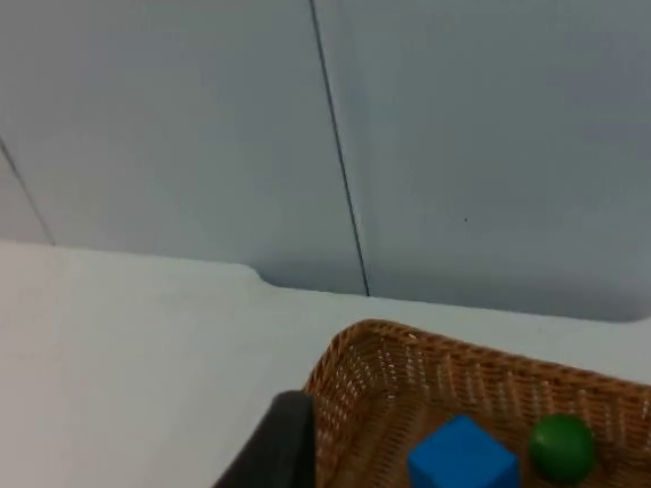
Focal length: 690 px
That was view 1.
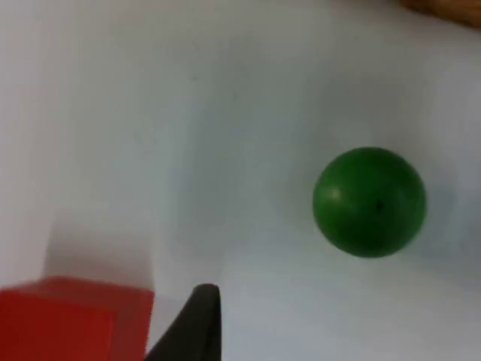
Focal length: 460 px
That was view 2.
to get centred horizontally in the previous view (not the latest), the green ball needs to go left.
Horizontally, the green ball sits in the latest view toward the right.
